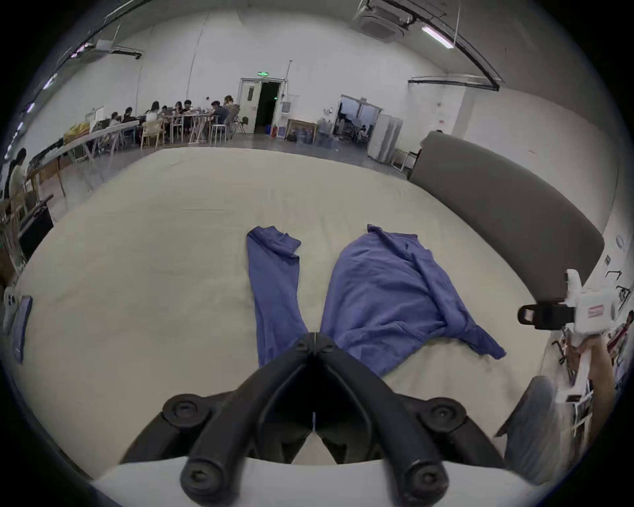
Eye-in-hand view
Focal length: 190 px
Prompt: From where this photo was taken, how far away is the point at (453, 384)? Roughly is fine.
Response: 20 centimeters

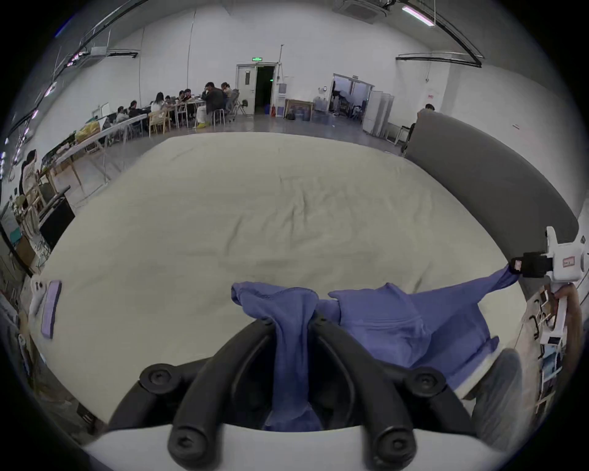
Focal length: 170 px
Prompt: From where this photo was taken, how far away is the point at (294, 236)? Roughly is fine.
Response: 37 centimeters

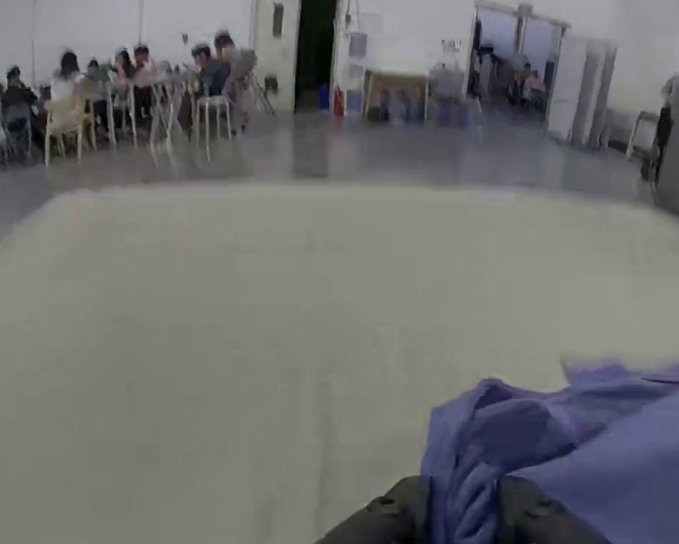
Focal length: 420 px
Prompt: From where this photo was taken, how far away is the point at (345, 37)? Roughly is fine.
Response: 603 centimeters

